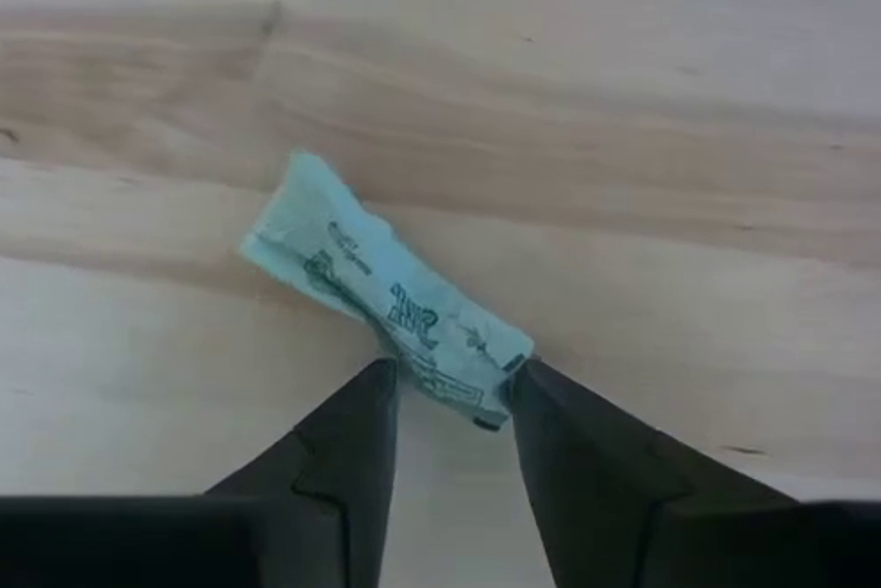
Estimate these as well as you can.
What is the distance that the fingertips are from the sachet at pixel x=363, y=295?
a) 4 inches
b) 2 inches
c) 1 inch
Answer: c
